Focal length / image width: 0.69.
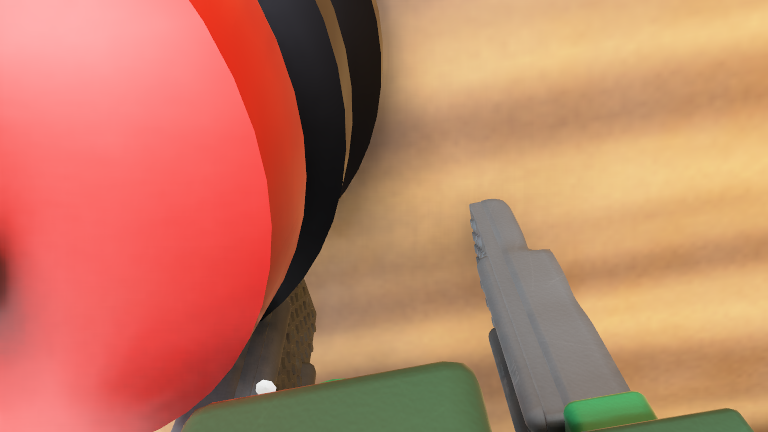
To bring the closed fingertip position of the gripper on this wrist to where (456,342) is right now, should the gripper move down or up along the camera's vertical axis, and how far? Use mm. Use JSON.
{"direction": "down", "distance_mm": 33}

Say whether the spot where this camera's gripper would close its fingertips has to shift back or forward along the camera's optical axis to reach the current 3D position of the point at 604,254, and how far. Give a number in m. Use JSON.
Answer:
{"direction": "forward", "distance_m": 0.019}

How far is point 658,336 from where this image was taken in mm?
192

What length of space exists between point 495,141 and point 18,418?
5.12 inches

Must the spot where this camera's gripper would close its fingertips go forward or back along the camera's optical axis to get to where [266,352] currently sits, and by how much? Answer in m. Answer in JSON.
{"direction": "back", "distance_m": 0.045}

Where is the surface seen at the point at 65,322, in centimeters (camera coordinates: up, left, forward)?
(-1.3, 3.8, 6.4)

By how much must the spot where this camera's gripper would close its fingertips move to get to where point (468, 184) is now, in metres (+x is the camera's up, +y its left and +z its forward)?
(0.023, -0.025, 0.008)

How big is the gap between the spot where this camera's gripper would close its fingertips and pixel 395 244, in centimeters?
1.9

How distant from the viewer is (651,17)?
14.2cm

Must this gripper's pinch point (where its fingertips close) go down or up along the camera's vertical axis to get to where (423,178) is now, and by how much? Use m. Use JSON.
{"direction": "up", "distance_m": 0.025}

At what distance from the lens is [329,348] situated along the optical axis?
0.648ft

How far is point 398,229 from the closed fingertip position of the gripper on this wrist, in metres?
0.019

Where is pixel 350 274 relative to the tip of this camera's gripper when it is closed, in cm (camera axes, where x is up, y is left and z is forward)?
(-0.7, 1.3, 2.5)

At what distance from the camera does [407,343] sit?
196 millimetres

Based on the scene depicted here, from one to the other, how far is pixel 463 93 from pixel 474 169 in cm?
2.4

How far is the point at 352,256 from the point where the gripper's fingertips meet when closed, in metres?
0.024

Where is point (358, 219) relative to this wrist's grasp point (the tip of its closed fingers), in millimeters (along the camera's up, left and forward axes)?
(12, 10, 15)

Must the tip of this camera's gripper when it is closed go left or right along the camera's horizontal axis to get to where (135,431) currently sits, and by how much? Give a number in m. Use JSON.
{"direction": "left", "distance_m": 0.040}

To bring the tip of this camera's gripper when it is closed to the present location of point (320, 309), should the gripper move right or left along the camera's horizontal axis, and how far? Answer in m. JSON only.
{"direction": "left", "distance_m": 0.024}

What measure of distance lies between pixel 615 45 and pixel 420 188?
2.67 inches
